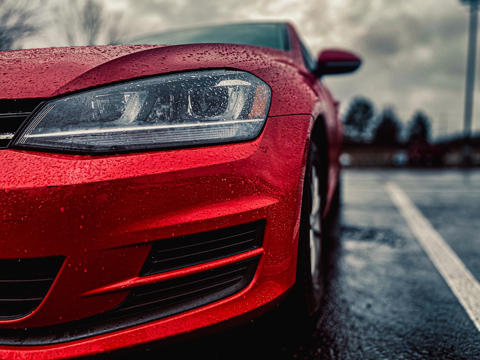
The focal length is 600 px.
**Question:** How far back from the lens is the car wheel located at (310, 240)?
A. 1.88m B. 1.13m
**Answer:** A

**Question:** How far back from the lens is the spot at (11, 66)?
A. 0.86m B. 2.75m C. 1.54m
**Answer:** C

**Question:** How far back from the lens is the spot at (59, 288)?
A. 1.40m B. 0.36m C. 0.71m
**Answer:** A

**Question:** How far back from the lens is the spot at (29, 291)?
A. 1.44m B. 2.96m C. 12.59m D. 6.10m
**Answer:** A

